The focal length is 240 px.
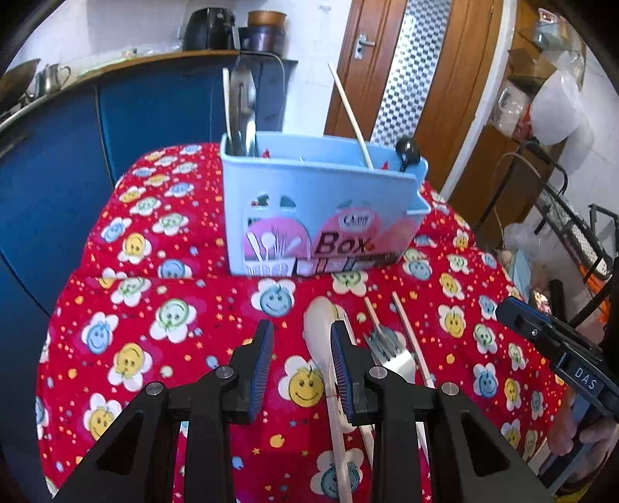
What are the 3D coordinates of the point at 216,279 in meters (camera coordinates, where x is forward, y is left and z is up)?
(0.201, 0.077, -0.013)

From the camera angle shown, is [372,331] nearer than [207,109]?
Yes

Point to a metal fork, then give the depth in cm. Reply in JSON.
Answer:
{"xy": [391, 350], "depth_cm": 17.3}

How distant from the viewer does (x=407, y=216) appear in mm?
199

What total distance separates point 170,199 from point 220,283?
156mm

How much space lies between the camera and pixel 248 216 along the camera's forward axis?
0.17 metres

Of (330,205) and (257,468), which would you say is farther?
(330,205)

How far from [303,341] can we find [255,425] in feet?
0.24

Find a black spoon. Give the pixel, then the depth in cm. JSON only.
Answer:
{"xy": [407, 151], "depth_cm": 20.8}

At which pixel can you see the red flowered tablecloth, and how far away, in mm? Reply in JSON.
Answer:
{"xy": [155, 294], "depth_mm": 178}

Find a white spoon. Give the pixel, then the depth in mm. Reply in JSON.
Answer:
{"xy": [321, 333], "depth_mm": 172}

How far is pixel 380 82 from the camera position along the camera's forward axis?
3.469 ft

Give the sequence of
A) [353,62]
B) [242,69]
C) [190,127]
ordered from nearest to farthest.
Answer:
[242,69], [190,127], [353,62]

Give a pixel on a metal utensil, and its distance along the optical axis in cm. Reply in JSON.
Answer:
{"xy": [243, 112], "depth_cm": 15.2}

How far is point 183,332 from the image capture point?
0.16 metres

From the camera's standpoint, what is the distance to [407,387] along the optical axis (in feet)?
0.22

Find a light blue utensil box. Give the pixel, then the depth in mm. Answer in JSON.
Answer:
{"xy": [313, 209], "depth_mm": 169}

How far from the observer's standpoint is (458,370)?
0.555ft

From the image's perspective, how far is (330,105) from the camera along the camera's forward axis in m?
1.25

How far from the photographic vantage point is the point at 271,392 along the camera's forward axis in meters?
0.15

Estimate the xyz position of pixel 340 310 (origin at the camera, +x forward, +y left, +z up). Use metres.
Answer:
(0.199, -0.030, -0.039)

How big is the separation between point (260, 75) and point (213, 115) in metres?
0.39

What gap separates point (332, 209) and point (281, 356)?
0.374 ft
